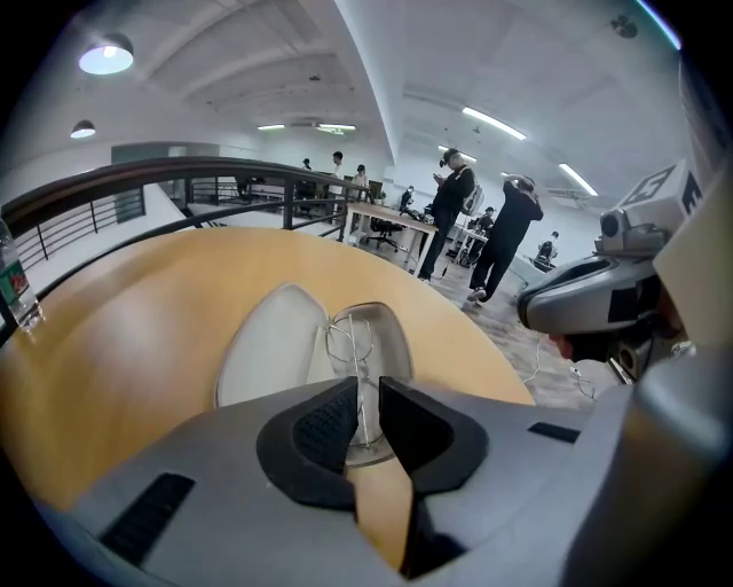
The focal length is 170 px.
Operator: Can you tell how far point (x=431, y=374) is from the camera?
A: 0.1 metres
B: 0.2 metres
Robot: B
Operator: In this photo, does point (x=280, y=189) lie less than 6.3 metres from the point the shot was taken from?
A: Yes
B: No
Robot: A
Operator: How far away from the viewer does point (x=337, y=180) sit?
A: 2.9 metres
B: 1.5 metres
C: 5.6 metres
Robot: B
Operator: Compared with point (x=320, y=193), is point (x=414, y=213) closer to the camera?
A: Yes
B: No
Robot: A
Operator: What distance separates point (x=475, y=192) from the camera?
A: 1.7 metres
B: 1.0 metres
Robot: A
